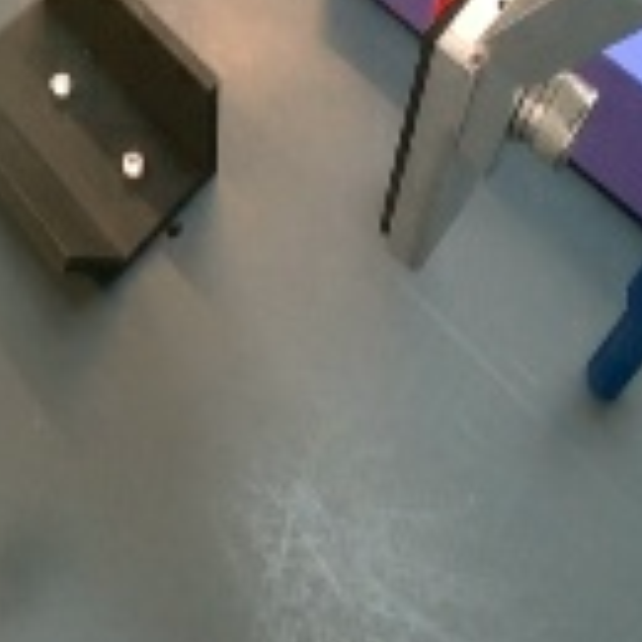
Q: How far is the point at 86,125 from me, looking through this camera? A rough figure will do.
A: 0.35 metres
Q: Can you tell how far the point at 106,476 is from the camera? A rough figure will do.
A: 0.30 metres
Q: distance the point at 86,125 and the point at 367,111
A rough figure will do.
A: 0.14 metres
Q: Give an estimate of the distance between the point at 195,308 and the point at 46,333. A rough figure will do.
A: 0.06 metres
